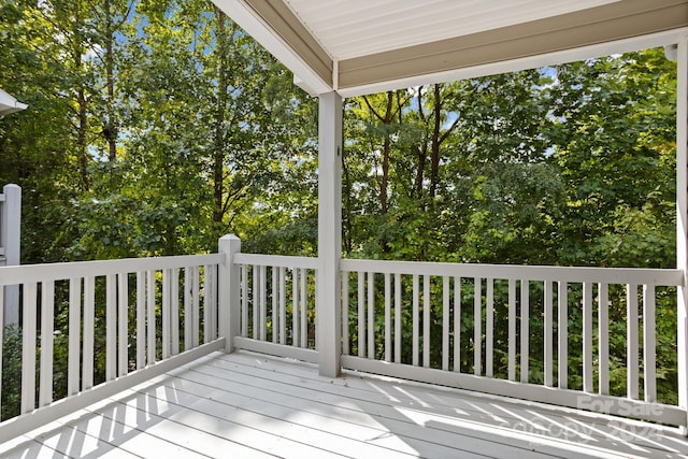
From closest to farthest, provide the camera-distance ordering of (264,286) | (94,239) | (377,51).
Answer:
1. (377,51)
2. (264,286)
3. (94,239)

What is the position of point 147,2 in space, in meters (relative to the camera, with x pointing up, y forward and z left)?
(3.92, 5.98, 3.39)

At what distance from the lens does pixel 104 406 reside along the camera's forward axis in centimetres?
225

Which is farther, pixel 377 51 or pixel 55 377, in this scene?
pixel 55 377

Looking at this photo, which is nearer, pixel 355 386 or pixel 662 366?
pixel 355 386

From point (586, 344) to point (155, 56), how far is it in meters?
6.76

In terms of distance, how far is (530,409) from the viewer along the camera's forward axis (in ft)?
7.48

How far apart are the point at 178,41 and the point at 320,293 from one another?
18.9 feet

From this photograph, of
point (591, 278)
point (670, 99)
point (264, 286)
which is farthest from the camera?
point (670, 99)

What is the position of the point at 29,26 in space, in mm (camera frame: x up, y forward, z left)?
(3136, 5340, 4853)

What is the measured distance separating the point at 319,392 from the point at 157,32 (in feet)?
22.1

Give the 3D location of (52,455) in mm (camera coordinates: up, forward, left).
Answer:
(-1133, 1736, 1465)

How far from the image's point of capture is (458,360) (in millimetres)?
2551

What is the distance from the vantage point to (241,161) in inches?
237

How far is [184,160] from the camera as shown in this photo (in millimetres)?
5461

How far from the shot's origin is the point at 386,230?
5.03 metres

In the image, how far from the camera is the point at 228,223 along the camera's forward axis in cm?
615

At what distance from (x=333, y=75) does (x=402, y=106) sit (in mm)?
3004

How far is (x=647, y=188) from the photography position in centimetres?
397

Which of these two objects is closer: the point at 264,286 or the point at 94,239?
the point at 264,286

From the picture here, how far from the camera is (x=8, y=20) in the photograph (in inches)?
195

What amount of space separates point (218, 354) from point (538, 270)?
284 cm

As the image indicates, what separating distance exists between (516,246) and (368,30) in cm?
343
